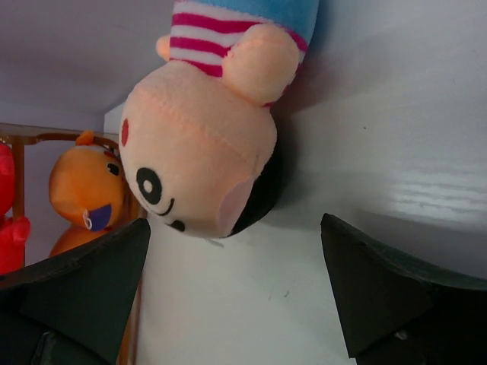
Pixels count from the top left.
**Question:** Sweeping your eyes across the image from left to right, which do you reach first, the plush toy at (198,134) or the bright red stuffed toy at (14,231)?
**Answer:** the bright red stuffed toy

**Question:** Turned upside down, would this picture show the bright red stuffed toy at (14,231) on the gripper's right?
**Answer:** yes

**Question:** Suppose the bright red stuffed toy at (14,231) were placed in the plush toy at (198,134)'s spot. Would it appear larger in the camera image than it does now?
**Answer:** yes

